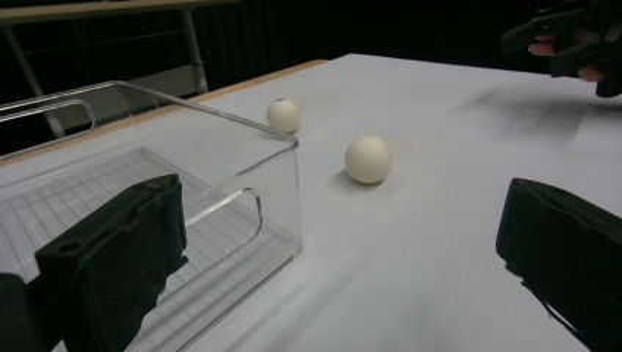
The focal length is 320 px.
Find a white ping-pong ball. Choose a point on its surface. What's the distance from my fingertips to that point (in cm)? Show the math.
Where the fingertips would meet: pixel (338, 197), depth ≈ 11.4 cm
White ping-pong ball: pixel (368, 153), depth ≈ 25.8 cm
Ahead = object depth − fingertip depth = 25.8 − 11.4 = 14.4 cm
Right of the fingertips ≈ 3.7 cm
Down from the fingertips ≈ -2.6 cm
Total distance = √(ahead² + right² + down²) = √(14.4² + 3.7² + (-2.6)²) = 15.1 cm
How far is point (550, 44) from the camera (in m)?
0.386
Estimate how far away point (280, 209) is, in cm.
17.9
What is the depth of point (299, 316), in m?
0.172
